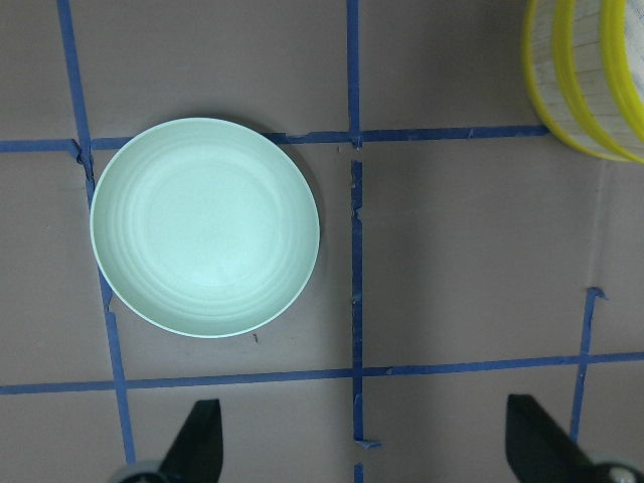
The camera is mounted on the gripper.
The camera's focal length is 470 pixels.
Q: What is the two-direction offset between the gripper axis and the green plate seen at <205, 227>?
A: left by 0.125 metres, up by 0.041 metres
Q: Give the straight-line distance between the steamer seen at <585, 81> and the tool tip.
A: 0.304 metres
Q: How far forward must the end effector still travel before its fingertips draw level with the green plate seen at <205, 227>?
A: 0.278 metres
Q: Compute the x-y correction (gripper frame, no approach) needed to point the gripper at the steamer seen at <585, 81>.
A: right by 0.174 metres, up by 0.154 metres
